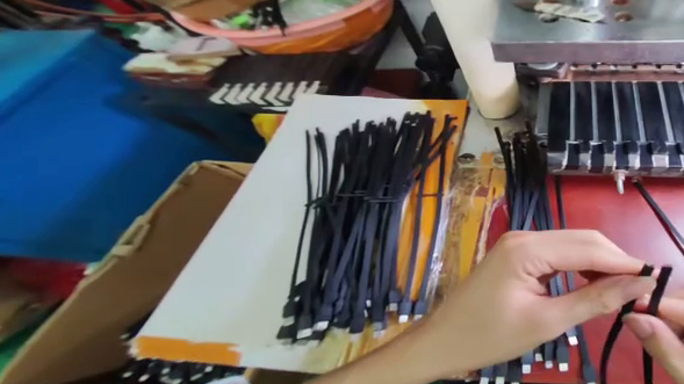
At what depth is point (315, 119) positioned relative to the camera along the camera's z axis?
561 millimetres

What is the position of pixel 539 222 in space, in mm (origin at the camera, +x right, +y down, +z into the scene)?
(189, 52, 357)

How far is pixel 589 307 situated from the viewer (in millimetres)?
164

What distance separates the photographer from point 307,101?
58.4cm

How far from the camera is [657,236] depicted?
28.8 centimetres

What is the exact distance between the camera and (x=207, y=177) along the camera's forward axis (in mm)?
874

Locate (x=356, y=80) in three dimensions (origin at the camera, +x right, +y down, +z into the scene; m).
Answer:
(0.013, -0.255, 0.688)

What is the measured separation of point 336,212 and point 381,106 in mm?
197

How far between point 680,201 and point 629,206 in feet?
0.188

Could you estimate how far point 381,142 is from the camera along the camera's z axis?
48.5 cm

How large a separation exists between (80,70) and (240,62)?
0.251 meters

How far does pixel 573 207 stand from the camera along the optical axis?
1.132ft

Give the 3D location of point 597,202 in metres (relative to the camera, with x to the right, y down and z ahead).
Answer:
(0.250, 0.027, 0.334)

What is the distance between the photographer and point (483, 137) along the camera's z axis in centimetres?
44.2

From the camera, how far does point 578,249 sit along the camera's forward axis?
0.167m

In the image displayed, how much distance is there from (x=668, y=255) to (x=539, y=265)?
0.228m
